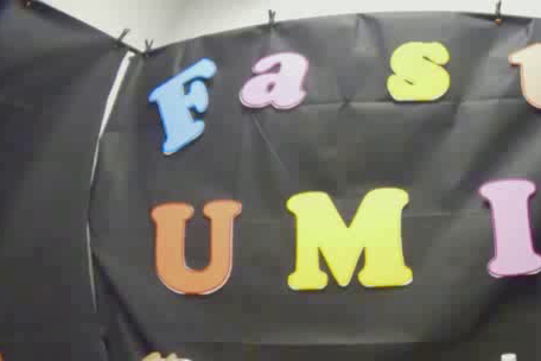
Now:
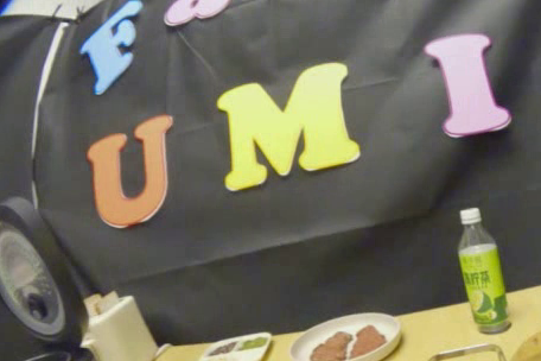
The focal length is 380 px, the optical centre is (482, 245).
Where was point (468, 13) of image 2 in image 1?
[519, 153]
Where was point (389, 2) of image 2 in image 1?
[451, 132]
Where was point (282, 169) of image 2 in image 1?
[342, 280]
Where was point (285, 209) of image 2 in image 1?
[338, 313]
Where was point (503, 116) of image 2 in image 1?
[538, 262]
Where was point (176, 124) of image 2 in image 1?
[245, 212]
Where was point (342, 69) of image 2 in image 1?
[404, 196]
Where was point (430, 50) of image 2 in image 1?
[483, 192]
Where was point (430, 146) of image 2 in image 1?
[473, 281]
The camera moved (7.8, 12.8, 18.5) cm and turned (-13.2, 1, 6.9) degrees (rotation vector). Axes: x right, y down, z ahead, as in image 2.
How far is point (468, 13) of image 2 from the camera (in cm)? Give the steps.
Match in image 1: (519, 153)
Lens distortion: too large to triangulate
Estimated depth ≈ 81.6 cm
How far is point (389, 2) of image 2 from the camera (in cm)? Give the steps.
Match in image 1: (451, 132)
Lens distortion: too large to triangulate
Estimated depth ≈ 78.8 cm
